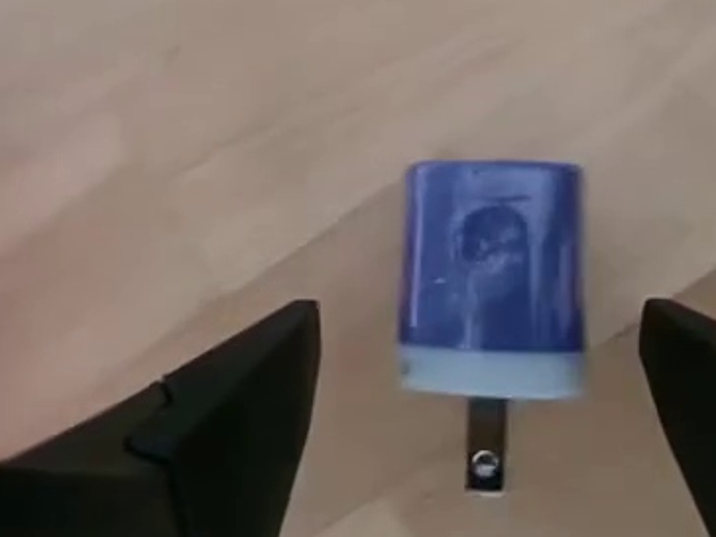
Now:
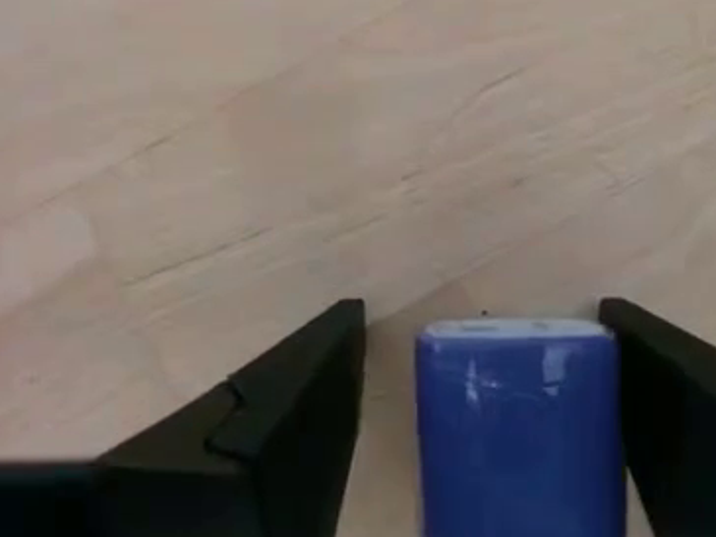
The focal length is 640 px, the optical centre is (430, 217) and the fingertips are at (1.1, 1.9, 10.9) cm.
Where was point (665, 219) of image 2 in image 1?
[635, 74]
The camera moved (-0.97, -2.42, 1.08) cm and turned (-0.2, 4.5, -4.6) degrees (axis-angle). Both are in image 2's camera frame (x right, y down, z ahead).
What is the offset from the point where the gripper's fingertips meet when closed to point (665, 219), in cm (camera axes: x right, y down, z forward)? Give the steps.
Match in image 1: (635, 74)
Lens distortion: small
With the camera's turn undone = (635, 74) rotated by (0.2, -4.5, 4.6) degrees = (592, 89)
Shift in y = 89 - 219 = -130 px
Pixels from centre = 89 - 217 = -128 px
Depth = (focal length * move down - pixels from centre * move ahead) / shift = (640 * (-2.42) - (-128) * 1.08) / (-130) = (-1548.8 - (-138.24)) / (-130) = -1410.56 / (-130) = 10.9 cm
Right of the camera = (x - centre x) * depth / focal length = (665 - 430) * 10.9 / 640 = 4.0 cm
Down from the camera = (y - centre y) * depth / focal length = (219 - 217) * 10.9 / 640 = 0.0 cm
Offset = (right, down, depth) - fingertips = (4.0, 0.0, 10.9) - (1.1, 1.9, 10.9) = (2.9, -1.9, 0.0) cm
If I closed now, would that point be between the fingertips? maybe
